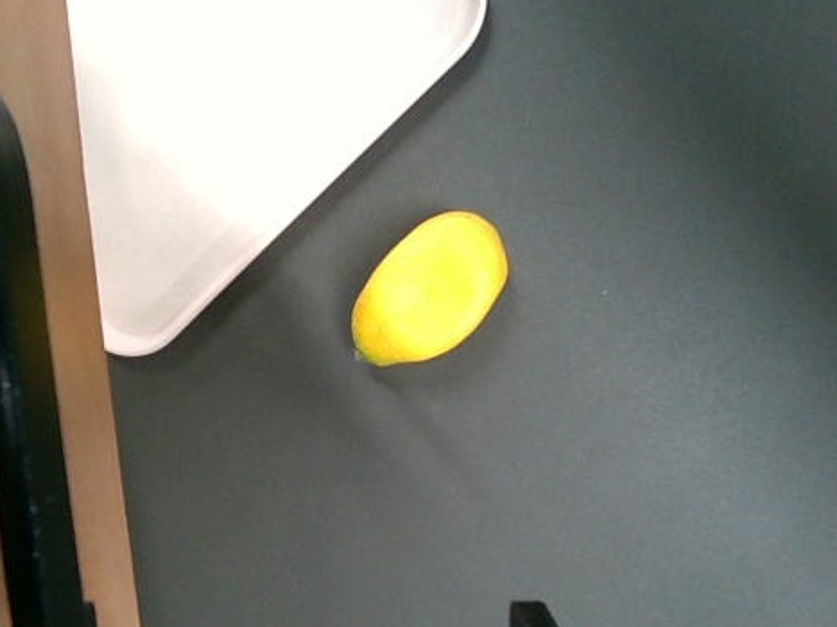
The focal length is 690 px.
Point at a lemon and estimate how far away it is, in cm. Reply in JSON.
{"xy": [432, 287], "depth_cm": 31.5}
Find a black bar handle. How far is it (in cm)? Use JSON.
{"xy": [11, 430], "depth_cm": 10.5}
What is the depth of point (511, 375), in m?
0.35
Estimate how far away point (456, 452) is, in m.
0.36
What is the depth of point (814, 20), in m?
0.31
